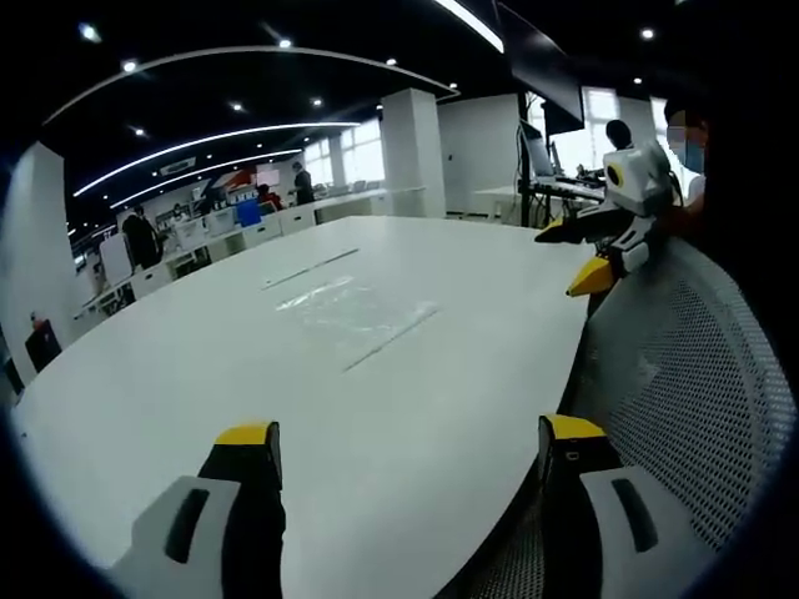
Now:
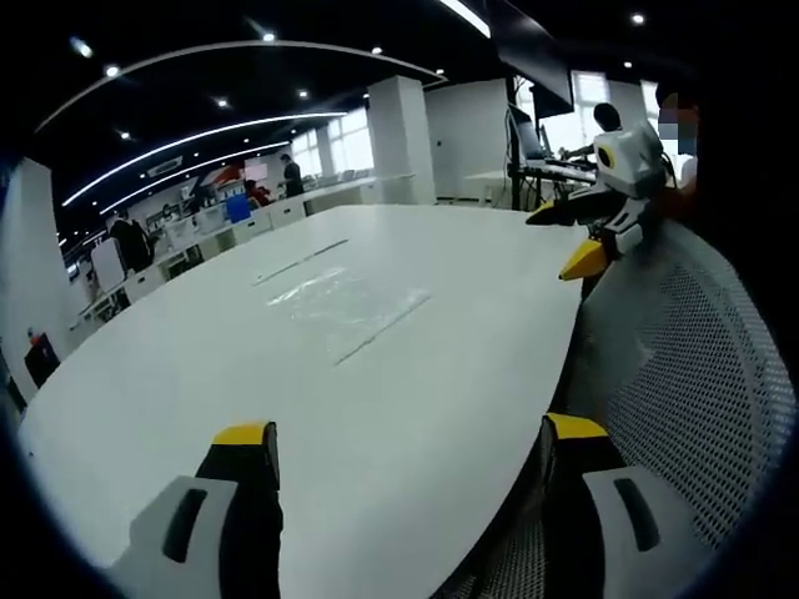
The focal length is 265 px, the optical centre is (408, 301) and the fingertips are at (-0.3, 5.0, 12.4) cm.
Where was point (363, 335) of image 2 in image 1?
[371, 344]
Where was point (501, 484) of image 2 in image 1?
[502, 495]
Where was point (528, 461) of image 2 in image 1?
[529, 474]
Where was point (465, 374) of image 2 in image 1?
[470, 387]
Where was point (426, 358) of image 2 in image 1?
[432, 370]
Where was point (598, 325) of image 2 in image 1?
[603, 341]
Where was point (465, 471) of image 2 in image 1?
[467, 481]
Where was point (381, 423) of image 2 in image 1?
[386, 431]
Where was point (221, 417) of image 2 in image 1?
[226, 417]
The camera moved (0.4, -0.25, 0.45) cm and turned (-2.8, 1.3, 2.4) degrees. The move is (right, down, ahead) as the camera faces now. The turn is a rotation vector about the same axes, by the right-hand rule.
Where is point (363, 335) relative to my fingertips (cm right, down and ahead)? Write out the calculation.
Match in image 1: (371, 344)
Lens distortion: small
With the camera's turn undone = (371, 344) rotated by (2.8, -1.3, -2.4) degrees = (367, 333)
Parallax in x = 367 − 363 = 4 px, too small to triangulate
Estimated depth ≈ 32.6 cm
Right of the camera = (x − centre x) × depth ÷ focal length = (363 − 408) × 32.6 ÷ 265 = -5.5 cm
Down from the camera = (y − centre y) × depth ÷ focal length = (335 − 301) × 32.6 ÷ 265 = 4.2 cm
From the fingertips = (right, down, depth) − fingertips = (-5.5, 4.2, 32.6) − (-0.3, 5.0, 12.4) = (-5.2, -0.8, 20.2) cm
Between the fingers? no
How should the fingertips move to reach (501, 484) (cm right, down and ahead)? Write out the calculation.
Match in image 1: (502, 495)
Lens distortion: too large to triangulate
Estimated depth ≈ 14.6 cm
Right of the camera ≈ 6.5 cm
Down from the camera ≈ 12.9 cm
From the fingertips = (right, down, depth) − fingertips = (6.5, 12.9, 14.6) − (-0.3, 5.0, 12.4) = (6.8, 7.9, 2.2) cm
Between the fingers? no
